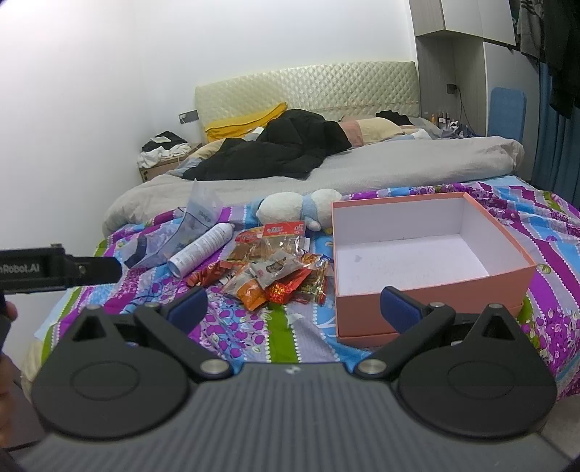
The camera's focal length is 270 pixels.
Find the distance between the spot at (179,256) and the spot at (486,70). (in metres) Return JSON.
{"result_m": 2.23}
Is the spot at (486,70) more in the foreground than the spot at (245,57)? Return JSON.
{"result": true}
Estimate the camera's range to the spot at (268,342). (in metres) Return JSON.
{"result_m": 0.42}
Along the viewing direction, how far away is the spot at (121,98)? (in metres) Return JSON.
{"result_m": 1.56}
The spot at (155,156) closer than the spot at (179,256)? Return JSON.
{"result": false}
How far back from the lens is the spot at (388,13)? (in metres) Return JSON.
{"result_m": 1.63}
